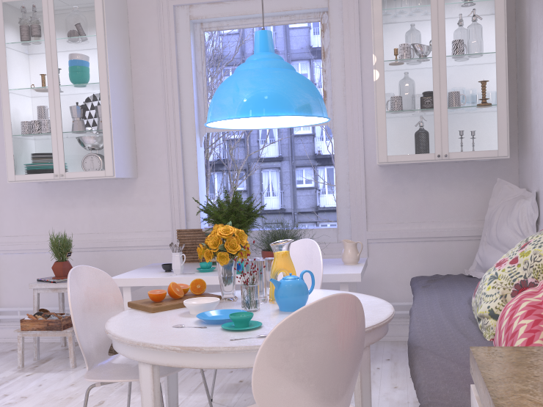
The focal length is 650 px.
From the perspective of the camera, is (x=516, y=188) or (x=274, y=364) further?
(x=516, y=188)

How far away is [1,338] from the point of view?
515 cm

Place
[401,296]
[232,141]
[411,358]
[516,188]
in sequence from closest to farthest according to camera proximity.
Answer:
1. [411,358]
2. [516,188]
3. [401,296]
4. [232,141]

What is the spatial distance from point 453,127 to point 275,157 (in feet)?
13.7

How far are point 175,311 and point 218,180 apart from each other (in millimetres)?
5637

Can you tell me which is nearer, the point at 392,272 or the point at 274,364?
the point at 274,364

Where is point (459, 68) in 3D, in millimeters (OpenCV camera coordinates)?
(1177, -843, 4075)

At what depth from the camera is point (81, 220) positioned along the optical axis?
503cm

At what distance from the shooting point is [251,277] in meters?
2.64

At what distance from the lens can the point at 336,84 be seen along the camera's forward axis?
4.66m

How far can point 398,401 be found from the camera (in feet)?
10.7

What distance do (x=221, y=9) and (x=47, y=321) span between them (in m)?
2.50

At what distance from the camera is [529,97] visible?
13.1 feet

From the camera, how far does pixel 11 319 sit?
204 inches

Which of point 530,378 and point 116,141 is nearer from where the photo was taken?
point 530,378

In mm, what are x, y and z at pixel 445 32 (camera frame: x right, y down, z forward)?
(1084, -1066, 4081)

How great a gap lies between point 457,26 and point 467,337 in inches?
88.6

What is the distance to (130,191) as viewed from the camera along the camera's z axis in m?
4.95

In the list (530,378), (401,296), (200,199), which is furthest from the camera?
(200,199)

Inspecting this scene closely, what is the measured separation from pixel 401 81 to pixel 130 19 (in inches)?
82.1

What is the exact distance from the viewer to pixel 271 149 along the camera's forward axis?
26.7 feet

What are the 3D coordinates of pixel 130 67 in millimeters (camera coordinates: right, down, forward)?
(-1045, -1003, 4895)

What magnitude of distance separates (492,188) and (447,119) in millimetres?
684
